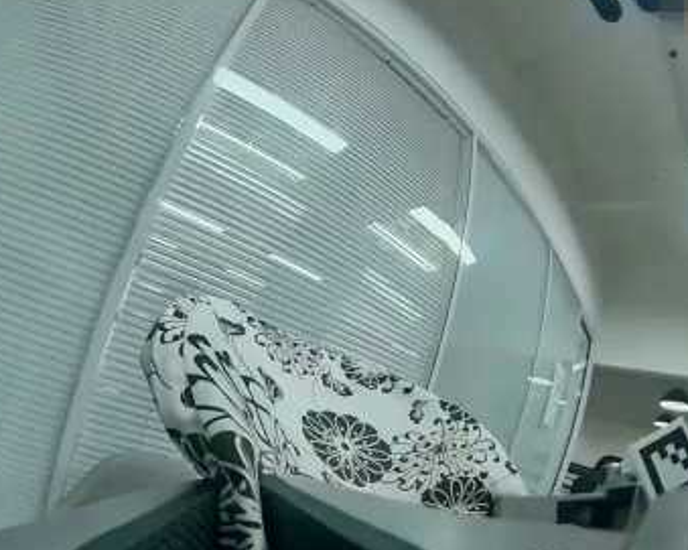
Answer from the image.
point (473, 384) or point (208, 254) farther away: Point (473, 384).
depth of point (57, 210): 30 centimeters.
further back: point (47, 311) or point (346, 199): Point (346, 199).
point-to-point distance point (473, 384)–point (47, 311): 113 centimeters.
point (13, 110) camera range: 25 centimeters.
